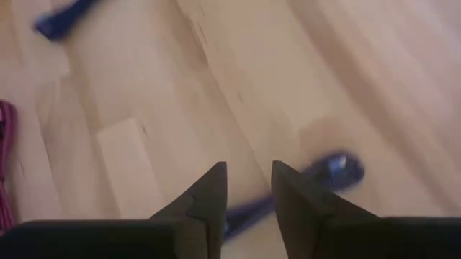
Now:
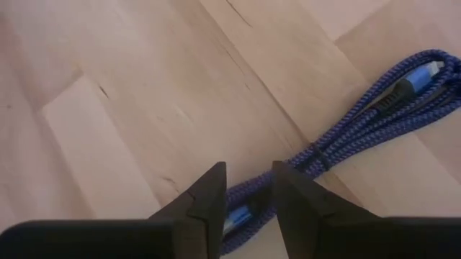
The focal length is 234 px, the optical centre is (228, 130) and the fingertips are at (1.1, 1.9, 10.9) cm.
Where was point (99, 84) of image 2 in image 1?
[142, 124]
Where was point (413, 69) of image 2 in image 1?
[332, 160]
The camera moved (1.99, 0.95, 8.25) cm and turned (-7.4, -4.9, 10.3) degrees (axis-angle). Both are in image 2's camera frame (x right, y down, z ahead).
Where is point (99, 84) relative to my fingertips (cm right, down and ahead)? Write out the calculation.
In image 1: (142, 124)
Lens distortion: small
Corrected for the turn = (142, 124) rotated by (7.4, 4.9, -10.3) degrees = (161, 108)
Disparity in x = 161 − 99 = 62 px
Pixels from centre = 161 − 228 = -67 px
Depth = (focal length × move right − pixels from centre × move ahead) / disparity = (234 × 1.99 − (-67) × 8.25) / 62 = (465.66 − (-552.75)) / 62 = 1018.41 / 62 = 16.4 cm
Right of the camera = (x − centre x) × depth / focal length = (99 − 228) × 16.4 / 234 = -9.0 cm
Down from the camera = (y − centre y) × depth / focal length = (84 − 130) × 16.4 / 234 = -3.2 cm
From the fingertips = (right, down, depth) − fingertips = (-9.0, -3.2, 16.4) − (1.1, 1.9, 10.9) = (-10.1, -5.1, 5.5) cm
Between the fingers? no
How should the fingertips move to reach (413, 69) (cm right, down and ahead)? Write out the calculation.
In image 1: (332, 160)
Lens distortion: small
Corrected for the turn = (332, 160) rotated by (7.4, 4.9, -10.3) degrees = (358, 109)
Disparity in x = 358 − 413 = -55 px
Pixels from centre = 358 − 228 = 130 px
Depth = (focal length × move right − pixels from centre × move ahead) / disparity = (234 × 1.99 − 130 × 8.25) / (-55) = (465.66 − 1072.5) / (-55) = -606.84 / (-55) = 11.0 cm
Right of the camera = (x − centre x) × depth / focal length = (413 − 228) × 11.0 / 234 = 8.7 cm
Down from the camera = (y − centre y) × depth / focal length = (69 − 130) × 11.0 / 234 = -2.9 cm
From the fingertips = (right, down, depth) − fingertips = (8.7, -2.9, 11.0) − (1.1, 1.9, 10.9) = (7.6, -4.8, 0.1) cm
Between the fingers? no
